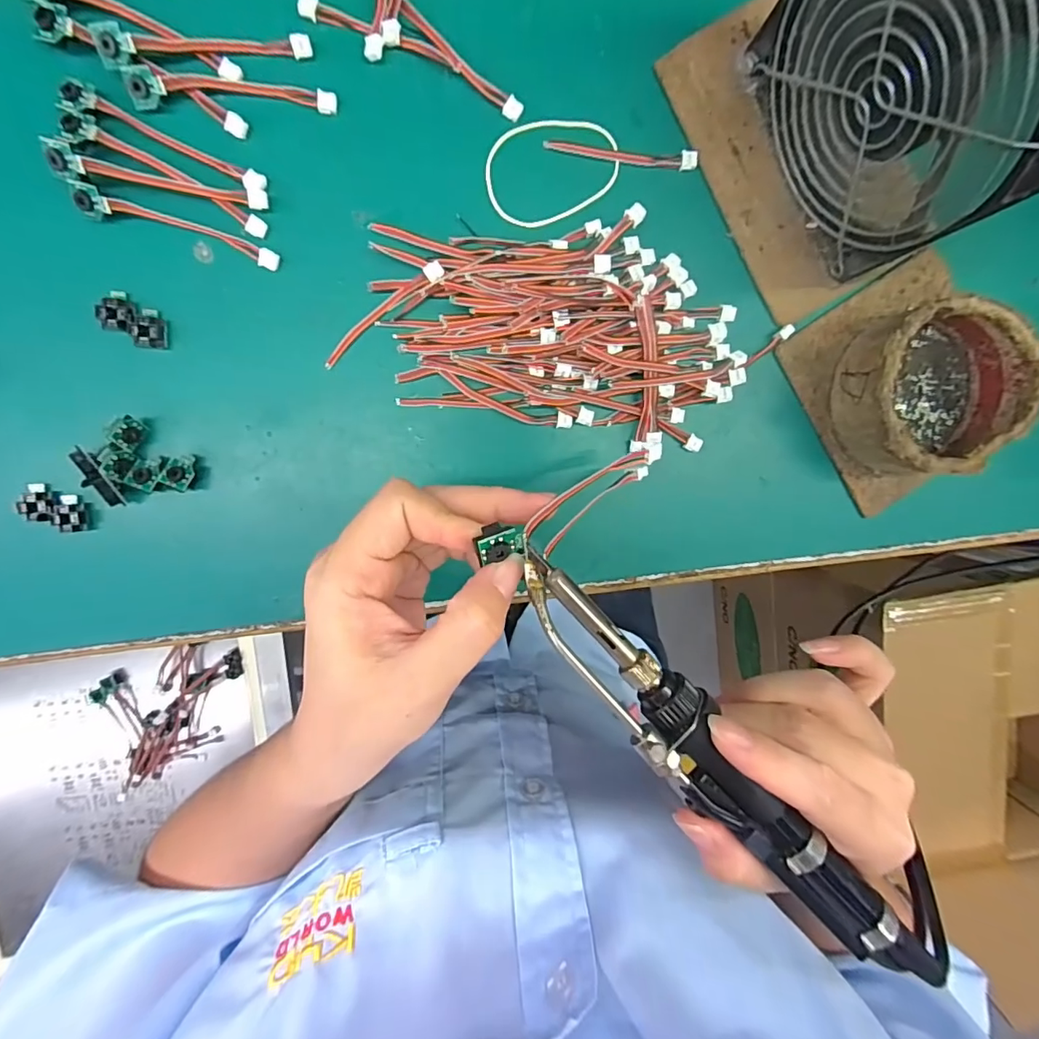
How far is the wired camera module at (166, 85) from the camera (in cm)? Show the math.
Opposite edges: (125, 87), (331, 92)
True size parallel to the image plane ~ 9.5 cm
Size in pixels = sqrt((331 - 125)**2 + (92 - 87)**2) = 206 px
Focal length ~ 510 px
Depth = focal length * true size / size in pixels = 510 * 9.5 / 206 = 23.5 cm
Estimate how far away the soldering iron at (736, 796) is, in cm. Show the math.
Opposite edges: (524, 576), (948, 958)
True size parallel to the image plane ~ 20.7 cm
Size in pixels = sqrt((948 - 524)**2 + (958 - 576)**2) = 571 px
Depth = focal length * true size / size in pixels = 510 * 20.7 / 571 = 18.5 cm
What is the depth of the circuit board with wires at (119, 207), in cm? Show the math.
Opposite edges: (70, 192), (280, 266)
True size parallel to the image plane ~ 10.4 cm
Size in pixels = sqrt((280 - 70)**2 + (266 - 192)**2) = 223 px
Depth = focal length * true size / size in pixels = 510 * 10.4 / 223 = 23.8 cm
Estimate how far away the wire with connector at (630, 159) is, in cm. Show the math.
Opposite edges: (544, 149), (698, 160)
True size parallel to the image plane ~ 7.6 cm
Size in pixels = sqrt((698 - 544)**2 + (160 - 149)**2) = 154 px
Depth = focal length * true size / size in pixels = 510 * 7.6 / 154 = 25.2 cm
